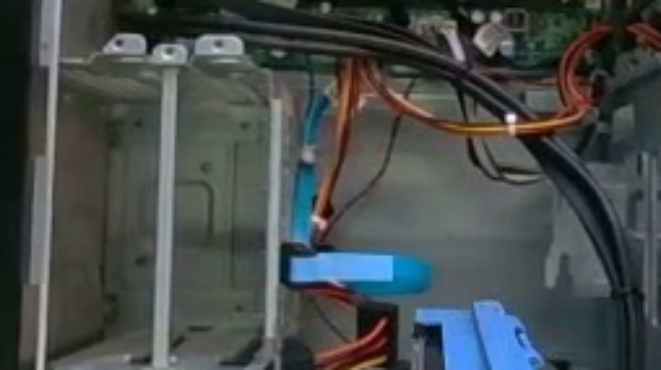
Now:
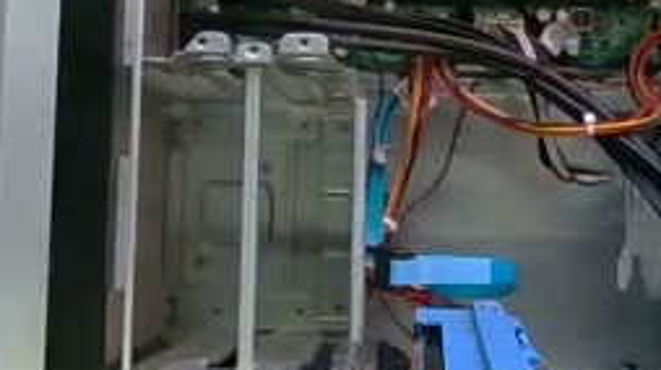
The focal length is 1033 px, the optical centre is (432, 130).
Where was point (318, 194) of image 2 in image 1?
[257, 193]
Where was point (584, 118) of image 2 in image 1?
[506, 118]
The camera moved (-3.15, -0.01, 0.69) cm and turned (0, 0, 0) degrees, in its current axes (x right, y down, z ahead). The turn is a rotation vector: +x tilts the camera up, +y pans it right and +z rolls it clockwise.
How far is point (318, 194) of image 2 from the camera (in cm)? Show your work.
In image 1: (257, 193)
Lens distortion: small
With the camera's turn undone = (257, 193) rotated by (0, 0, 0) degrees = (257, 193)
Shift in x = 257 − 318 = -61 px
Pixels from centre = 257 − 432 = -175 px
Depth = (focal length × move right − pixels from centre × move ahead) ÷ shift = (1033 × (-3.15) − (-175) × 0.69) ÷ (-61) = (-3253.95 − (-120.75)) ÷ (-61) = -3133.2 ÷ (-61) = 51.4 cm
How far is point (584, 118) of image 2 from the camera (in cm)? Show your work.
In image 1: (506, 118)
Lens distortion: small
With the camera's turn undone = (506, 118) rotated by (0, 0, 0) degrees = (506, 118)
Shift in x = 506 − 584 = -78 px
Pixels from centre = 506 − 432 = 74 px
Depth = (focal length × move right − pixels from centre × move ahead) ÷ shift = (1033 × (-3.15) − 74 × 0.69) ÷ (-78) = (-3253.95 − 51.06) ÷ (-78) = -3305.01 ÷ (-78) = 42.4 cm
